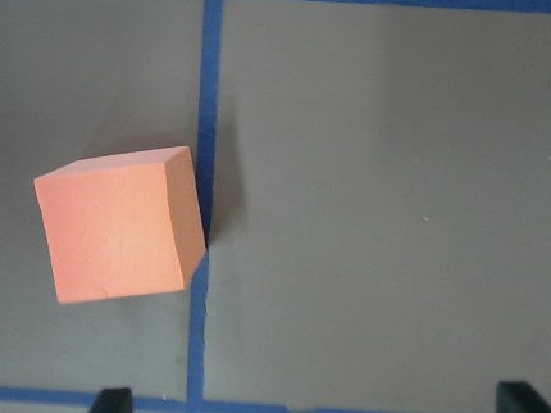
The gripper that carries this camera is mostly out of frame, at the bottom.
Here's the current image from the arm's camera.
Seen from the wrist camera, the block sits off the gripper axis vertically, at 0.034 m up.
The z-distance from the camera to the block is 0.263 m.
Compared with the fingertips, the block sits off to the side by 0.078 m left.
